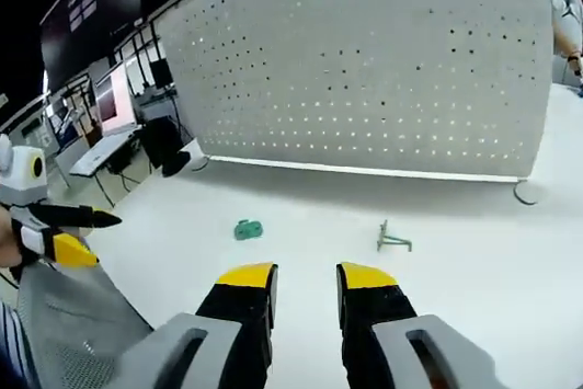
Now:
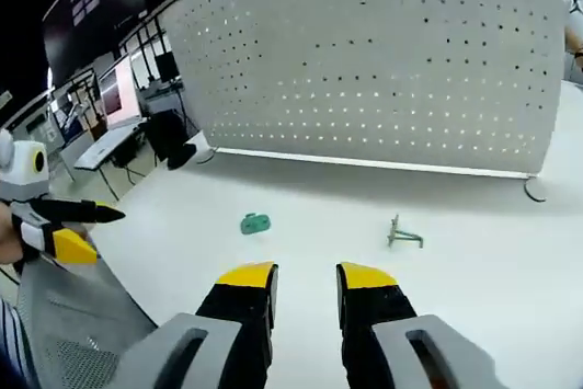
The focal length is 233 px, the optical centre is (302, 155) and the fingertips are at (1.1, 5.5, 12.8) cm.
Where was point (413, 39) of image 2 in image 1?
[403, 49]
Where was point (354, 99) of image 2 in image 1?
[343, 108]
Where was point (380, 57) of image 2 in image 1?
[370, 67]
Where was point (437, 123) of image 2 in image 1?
[426, 130]
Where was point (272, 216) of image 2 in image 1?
[265, 223]
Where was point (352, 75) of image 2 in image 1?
[341, 84]
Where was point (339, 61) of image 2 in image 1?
[329, 71]
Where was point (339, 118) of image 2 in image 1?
[329, 127]
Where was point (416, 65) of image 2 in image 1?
[406, 73]
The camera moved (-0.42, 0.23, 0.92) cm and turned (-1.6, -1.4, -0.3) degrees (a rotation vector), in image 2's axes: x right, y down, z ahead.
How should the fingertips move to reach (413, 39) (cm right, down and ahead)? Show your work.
Same point in image 1: (403, 49)
Lens distortion: too large to triangulate
Estimated depth ≈ 24.3 cm
Right of the camera ≈ 14.0 cm
Down from the camera ≈ -14.6 cm
Offset = (right, down, depth) - fingertips = (14.0, -14.6, 24.3) - (1.1, 5.5, 12.8) = (12.9, -20.1, 11.5) cm
Would closing now pinch that exact spot? no
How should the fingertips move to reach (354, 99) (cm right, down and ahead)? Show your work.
Same point in image 1: (343, 108)
Lens distortion: small
Corrected for the turn = (343, 108) rotated by (1.6, 1.4, 0.3) degrees = (349, 101)
Shift in x = 349 - 354 = -5 px, too small to triangulate
Estimated depth ≈ 33.0 cm
Right of the camera ≈ 7.6 cm
Down from the camera ≈ -8.3 cm
Offset = (right, down, depth) - fingertips = (7.6, -8.3, 33.0) - (1.1, 5.5, 12.8) = (6.5, -13.8, 20.2) cm
Would closing now pinch that exact spot? no
